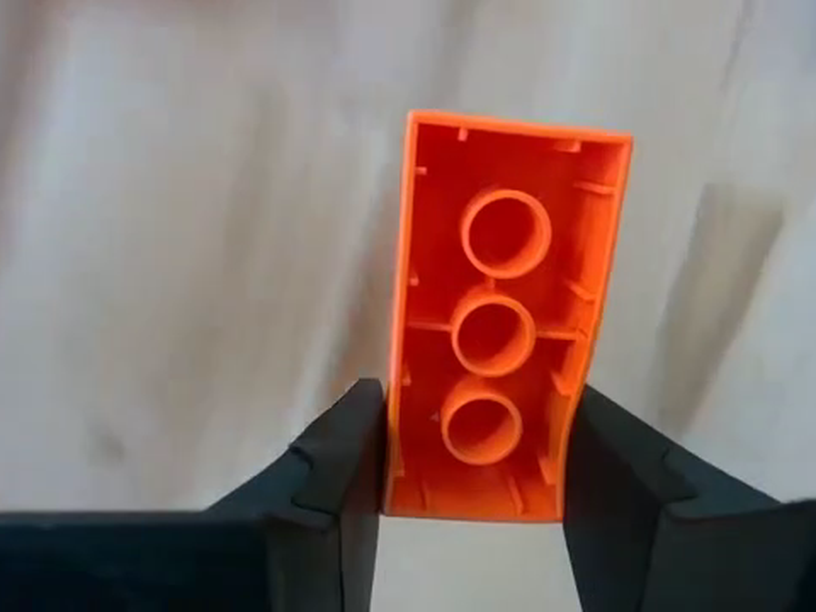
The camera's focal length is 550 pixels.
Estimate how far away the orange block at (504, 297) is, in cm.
8.8
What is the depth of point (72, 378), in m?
0.140
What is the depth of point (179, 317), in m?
0.143
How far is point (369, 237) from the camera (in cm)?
15.0
